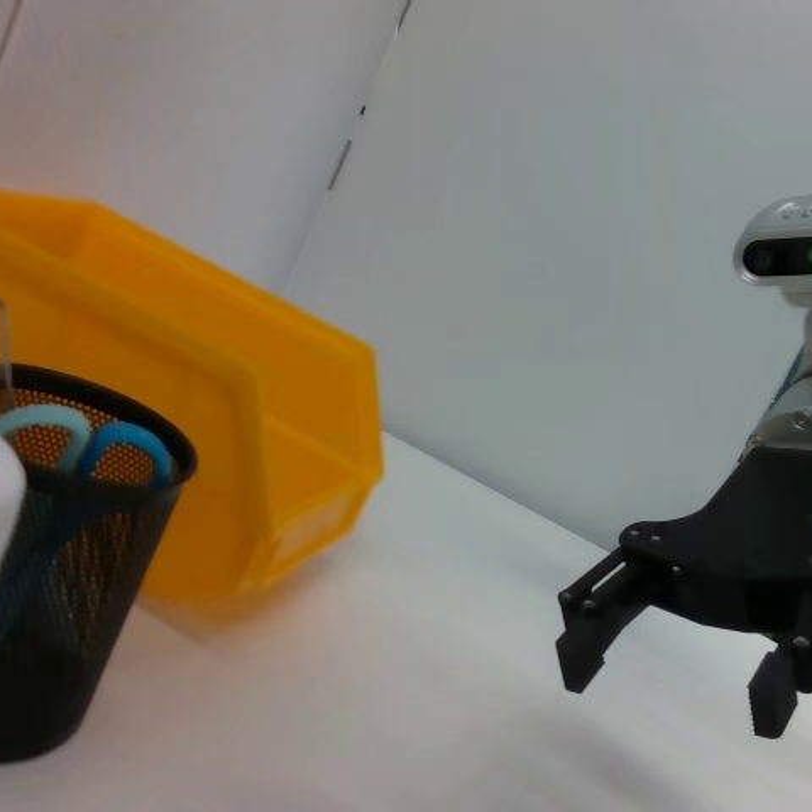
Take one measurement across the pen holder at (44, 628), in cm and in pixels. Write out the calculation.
True span: about 12.3 cm
Edge pixels: (63, 743), (93, 382)
Span in pixels = sqrt((93 - 63)^2 + (743 - 382)^2) = 362 px
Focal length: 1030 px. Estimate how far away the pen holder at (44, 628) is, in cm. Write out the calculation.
Distance from the camera = focal length * true span / span in pixels = 1030 * 12.3 / 362 = 35.0 cm
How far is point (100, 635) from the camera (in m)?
0.342
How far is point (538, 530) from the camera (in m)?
0.805
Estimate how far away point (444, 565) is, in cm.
64.9
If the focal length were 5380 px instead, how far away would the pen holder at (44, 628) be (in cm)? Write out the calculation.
Distance from the camera = focal length * true span / span in pixels = 5380 * 12.3 / 362 = 182.8 cm
